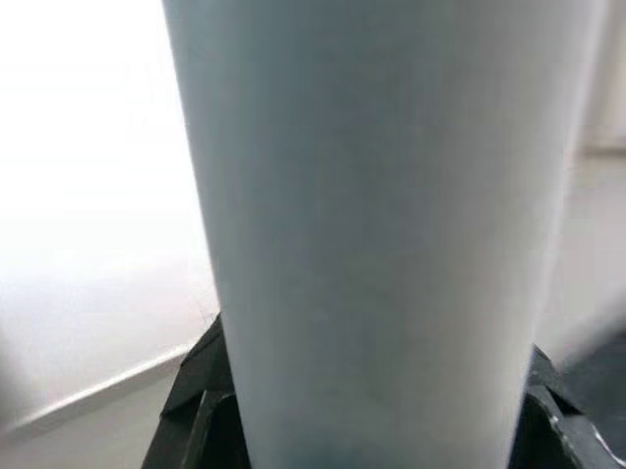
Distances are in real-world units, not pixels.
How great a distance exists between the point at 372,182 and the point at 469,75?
0.015m

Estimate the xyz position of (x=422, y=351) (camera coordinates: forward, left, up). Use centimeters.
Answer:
(5.3, -1.4, -1.6)

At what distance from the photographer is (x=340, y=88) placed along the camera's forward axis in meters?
0.041

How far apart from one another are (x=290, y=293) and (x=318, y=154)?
0.018 m

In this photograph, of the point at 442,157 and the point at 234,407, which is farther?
the point at 234,407

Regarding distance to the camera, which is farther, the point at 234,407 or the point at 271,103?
the point at 234,407

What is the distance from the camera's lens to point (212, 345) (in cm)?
7.1

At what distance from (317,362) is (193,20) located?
0.045 metres

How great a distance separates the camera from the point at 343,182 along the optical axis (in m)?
0.044

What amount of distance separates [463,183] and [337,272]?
18mm

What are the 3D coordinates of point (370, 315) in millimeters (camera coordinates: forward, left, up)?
(50, -7, -11)

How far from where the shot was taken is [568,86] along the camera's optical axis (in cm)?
4.5

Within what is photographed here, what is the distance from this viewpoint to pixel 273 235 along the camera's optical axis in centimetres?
4.9

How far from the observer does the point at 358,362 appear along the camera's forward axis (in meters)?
0.053

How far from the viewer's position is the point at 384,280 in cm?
4.8

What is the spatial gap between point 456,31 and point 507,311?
0.119 feet

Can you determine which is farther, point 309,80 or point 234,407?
point 234,407

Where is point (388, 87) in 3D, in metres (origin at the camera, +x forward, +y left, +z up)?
(0.041, -0.007, 0.015)

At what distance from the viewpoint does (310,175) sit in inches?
1.76

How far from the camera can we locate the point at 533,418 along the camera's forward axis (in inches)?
2.50
